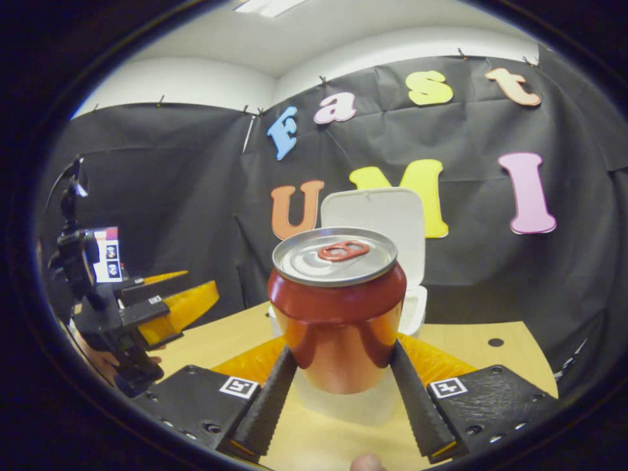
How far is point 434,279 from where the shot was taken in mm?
586

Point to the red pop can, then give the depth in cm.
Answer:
(337,307), 7.2 cm

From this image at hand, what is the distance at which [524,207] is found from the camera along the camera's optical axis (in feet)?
1.229

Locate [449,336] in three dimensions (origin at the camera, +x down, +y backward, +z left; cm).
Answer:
(35.4, -47.3, -40.5)

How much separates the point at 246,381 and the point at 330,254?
0.077 meters

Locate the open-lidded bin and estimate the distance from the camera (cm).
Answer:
(383, 222), 33.2 cm

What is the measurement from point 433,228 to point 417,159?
27.8 cm

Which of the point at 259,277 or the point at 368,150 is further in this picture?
the point at 259,277

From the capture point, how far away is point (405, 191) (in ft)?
0.998

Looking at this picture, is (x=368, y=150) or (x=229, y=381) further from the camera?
(x=368, y=150)

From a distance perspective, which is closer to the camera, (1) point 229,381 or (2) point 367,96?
(1) point 229,381

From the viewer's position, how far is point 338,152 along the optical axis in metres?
0.823

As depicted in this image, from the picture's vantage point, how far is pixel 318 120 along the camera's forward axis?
90.2cm

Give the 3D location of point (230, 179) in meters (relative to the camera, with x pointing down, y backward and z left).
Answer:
(-0.391, -1.190, 0.525)

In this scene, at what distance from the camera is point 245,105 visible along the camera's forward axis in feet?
4.043

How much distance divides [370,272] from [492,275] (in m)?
0.654

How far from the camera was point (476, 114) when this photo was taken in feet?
1.471

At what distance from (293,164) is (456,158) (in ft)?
2.389

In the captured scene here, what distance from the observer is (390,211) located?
1.057ft
